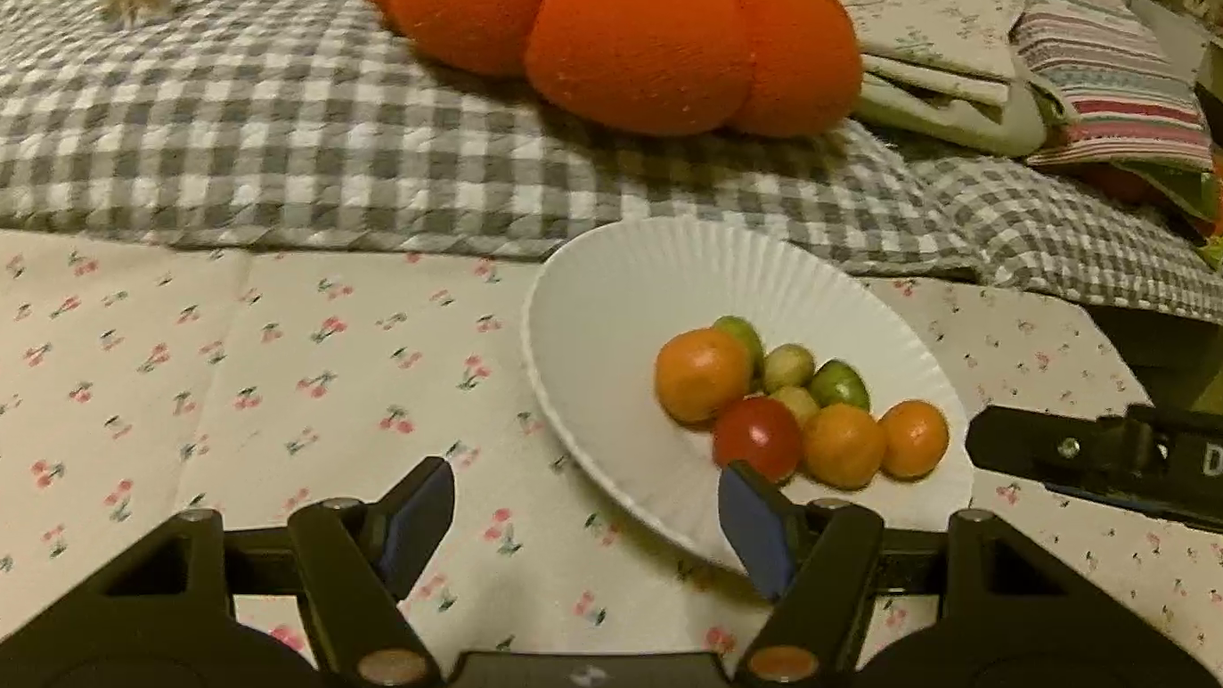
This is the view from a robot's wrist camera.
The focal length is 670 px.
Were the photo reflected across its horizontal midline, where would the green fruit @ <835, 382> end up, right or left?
Right
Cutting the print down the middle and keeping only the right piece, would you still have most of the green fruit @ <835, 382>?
Yes
